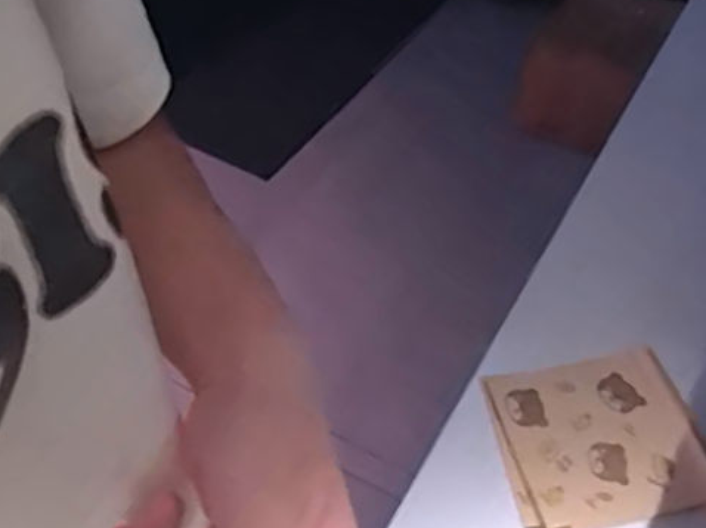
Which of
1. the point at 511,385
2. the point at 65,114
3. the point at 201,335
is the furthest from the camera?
the point at 511,385

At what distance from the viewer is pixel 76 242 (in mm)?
270

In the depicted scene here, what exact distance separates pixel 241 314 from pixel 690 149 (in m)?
1.126

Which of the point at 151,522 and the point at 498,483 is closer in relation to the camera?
the point at 151,522

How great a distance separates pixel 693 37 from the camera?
1222 millimetres

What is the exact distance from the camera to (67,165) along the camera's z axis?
262mm

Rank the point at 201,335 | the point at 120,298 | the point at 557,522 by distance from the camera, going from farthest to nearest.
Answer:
the point at 557,522, the point at 201,335, the point at 120,298

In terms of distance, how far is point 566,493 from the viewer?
1.995 feet

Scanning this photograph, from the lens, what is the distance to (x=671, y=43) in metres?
1.256

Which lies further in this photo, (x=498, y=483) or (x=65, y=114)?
(x=498, y=483)

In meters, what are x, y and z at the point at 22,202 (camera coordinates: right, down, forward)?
(-0.098, -0.018, 0.254)

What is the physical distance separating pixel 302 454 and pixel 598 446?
426mm

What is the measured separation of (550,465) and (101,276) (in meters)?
0.444

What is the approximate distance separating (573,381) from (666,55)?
0.783 m

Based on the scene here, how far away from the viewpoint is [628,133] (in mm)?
1342

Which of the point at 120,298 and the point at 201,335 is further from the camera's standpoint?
the point at 201,335

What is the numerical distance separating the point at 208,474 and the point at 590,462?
0.427 m

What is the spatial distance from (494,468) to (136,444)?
38.6 cm

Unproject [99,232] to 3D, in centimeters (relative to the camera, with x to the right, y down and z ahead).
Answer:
(-8.2, -1.0, 27.6)

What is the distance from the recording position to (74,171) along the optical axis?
0.264 m

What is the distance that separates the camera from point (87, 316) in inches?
11.08

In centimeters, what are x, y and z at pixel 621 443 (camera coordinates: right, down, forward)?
(21.3, 14.3, 64.4)

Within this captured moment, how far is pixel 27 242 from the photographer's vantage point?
25.9 cm
